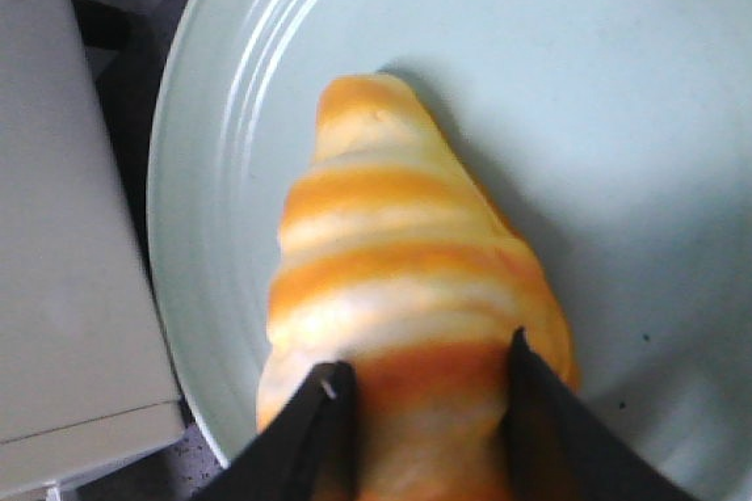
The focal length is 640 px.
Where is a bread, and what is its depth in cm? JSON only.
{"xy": [407, 281], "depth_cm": 11.4}
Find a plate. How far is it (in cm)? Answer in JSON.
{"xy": [634, 87], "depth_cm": 14.7}
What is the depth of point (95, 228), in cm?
20.4
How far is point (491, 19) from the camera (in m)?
0.17
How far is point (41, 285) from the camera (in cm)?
18.4
